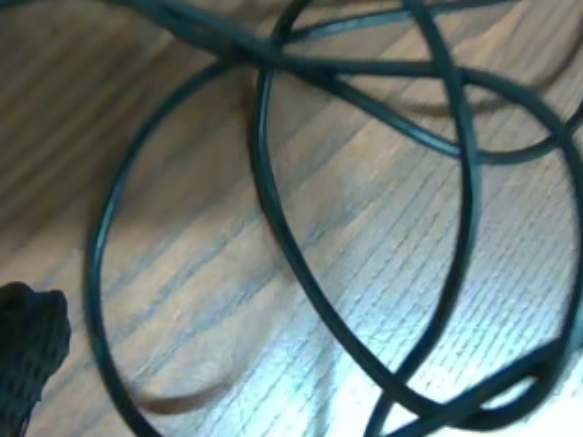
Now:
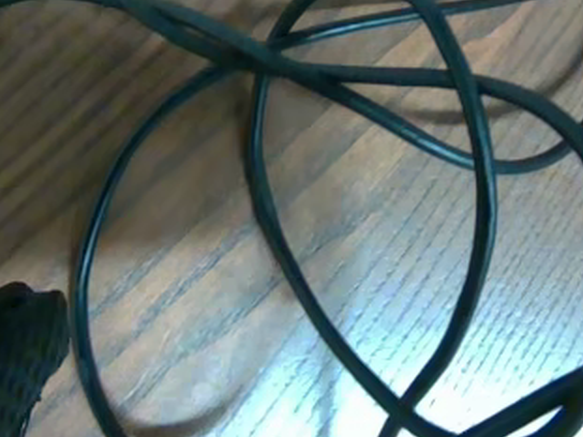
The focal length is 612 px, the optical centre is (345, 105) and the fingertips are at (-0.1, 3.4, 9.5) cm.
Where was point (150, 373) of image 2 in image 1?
[161, 351]
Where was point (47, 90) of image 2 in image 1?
[64, 84]
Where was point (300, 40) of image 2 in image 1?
[302, 37]
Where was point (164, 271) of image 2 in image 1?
[174, 254]
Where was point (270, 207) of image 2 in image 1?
[274, 196]
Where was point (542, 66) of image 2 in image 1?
[537, 63]
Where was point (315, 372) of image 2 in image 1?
[316, 353]
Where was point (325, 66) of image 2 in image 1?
[326, 62]
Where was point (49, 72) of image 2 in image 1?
[65, 66]
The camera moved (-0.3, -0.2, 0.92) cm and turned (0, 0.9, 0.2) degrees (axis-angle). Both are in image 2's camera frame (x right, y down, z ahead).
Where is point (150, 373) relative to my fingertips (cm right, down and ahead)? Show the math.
Same point in image 1: (161, 351)
Lens distortion: small
Corrected for the turn = (161, 351) rotated by (0, -0.9, -0.2) degrees = (151, 353)
Parallax in y = 353 − 373 = -20 px
Pixels from centre = 353 − 105 = 248 px
Depth = (focal length × move down − pixels from centre × move ahead) ÷ parallax = (612 × (-0.2) − 248 × 0.92) ÷ (-20) = (-122.4 − 228.16) ÷ (-20) = -350.56 ÷ (-20) = 17.5 cm
Right of the camera = (x − centre x) × depth ÷ focal length = (150 − 345) × 17.5 ÷ 612 = -5.6 cm
Down from the camera = (y − centre y) × depth ÷ focal length = (373 − 105) × 17.5 ÷ 612 = 7.7 cm
Offset = (right, down, depth) − fingertips = (-5.6, 7.7, 17.5) − (-0.1, 3.4, 9.5) = (-5.5, 4.3, 8.0) cm
Between the fingers? no
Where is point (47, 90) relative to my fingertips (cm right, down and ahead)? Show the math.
Same point in image 1: (64, 84)
Lens distortion: small
Corrected for the turn = (64, 84) rotated by (0, -0.9, -0.2) degrees = (52, 85)
Parallax in x = 52 − 47 = 5 px, too small to triangulate
Depth by eye ≈ 17.5 cm
Right of the camera = (x − centre x) × depth ÷ focal length = (47 − 345) × 17.5 ÷ 612 = -8.5 cm
Down from the camera = (y − centre y) × depth ÷ focal length = (90 − 105) × 17.5 ÷ 612 = -0.4 cm
Offset = (right, down, depth) − fingertips = (-8.5, -0.4, 17.5) − (-0.1, 3.4, 9.5) = (-8.4, -3.8, 8.0) cm
Between the fingers? no
